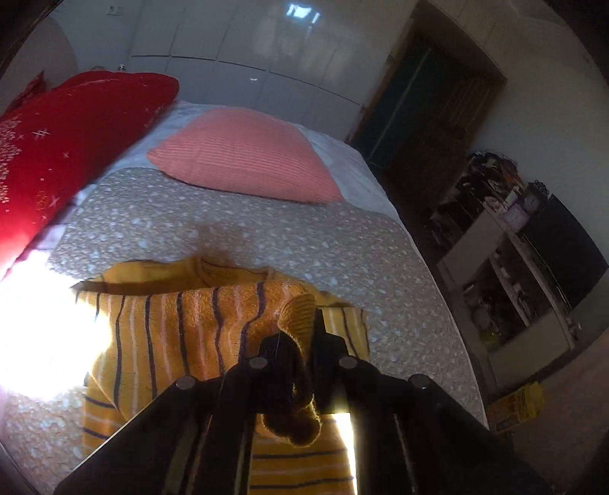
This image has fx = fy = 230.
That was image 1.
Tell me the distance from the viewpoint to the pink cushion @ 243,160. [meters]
0.4 meters
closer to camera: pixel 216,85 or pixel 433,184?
pixel 216,85
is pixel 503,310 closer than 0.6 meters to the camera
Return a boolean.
false
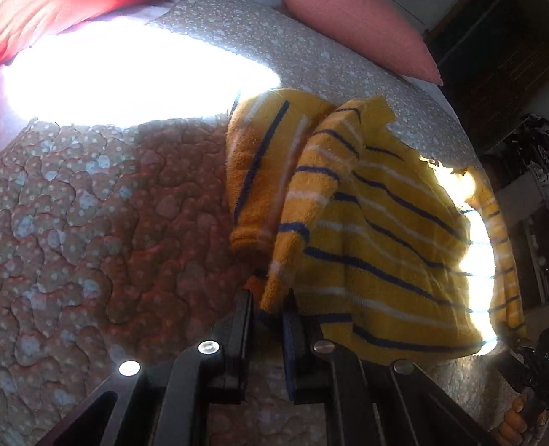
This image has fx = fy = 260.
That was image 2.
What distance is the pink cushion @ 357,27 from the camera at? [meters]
0.4 meters
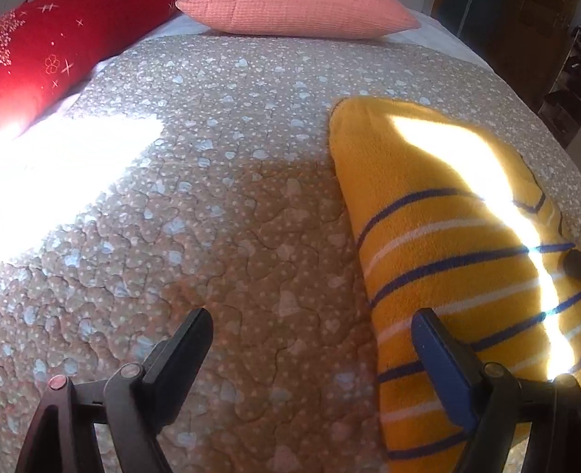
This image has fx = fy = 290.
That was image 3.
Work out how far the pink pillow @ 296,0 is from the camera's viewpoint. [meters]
0.4 meters
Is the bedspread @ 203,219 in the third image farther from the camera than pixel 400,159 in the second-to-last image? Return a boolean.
false
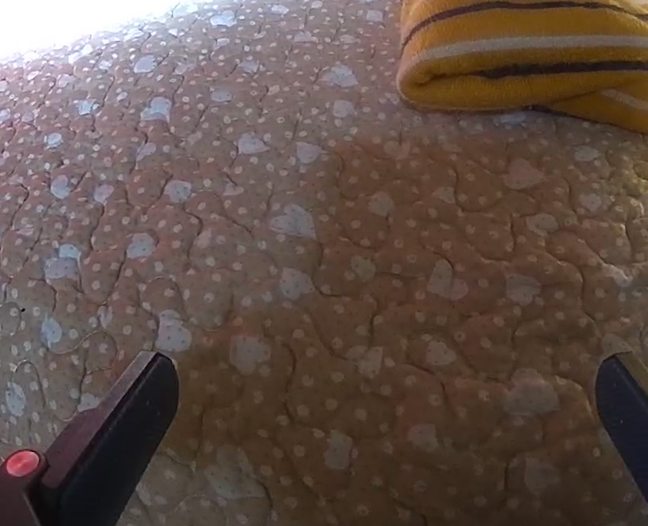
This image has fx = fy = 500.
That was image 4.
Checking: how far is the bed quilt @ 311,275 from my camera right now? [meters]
0.2 meters
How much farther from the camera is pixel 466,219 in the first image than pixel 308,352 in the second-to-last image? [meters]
1.7 meters
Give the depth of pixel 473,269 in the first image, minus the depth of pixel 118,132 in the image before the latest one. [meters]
1.2 meters
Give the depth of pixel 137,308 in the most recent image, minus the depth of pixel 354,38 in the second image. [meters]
-0.3 meters
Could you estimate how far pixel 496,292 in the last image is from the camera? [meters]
0.2 meters
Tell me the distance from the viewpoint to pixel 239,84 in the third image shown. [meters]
0.3 meters
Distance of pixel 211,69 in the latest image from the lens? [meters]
0.3 meters
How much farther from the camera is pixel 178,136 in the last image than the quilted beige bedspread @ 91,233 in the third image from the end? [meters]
0.1 meters
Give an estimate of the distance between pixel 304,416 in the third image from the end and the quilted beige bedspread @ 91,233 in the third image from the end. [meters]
0.2 meters
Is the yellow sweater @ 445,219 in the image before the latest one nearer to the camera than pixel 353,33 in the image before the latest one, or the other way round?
the yellow sweater @ 445,219 in the image before the latest one
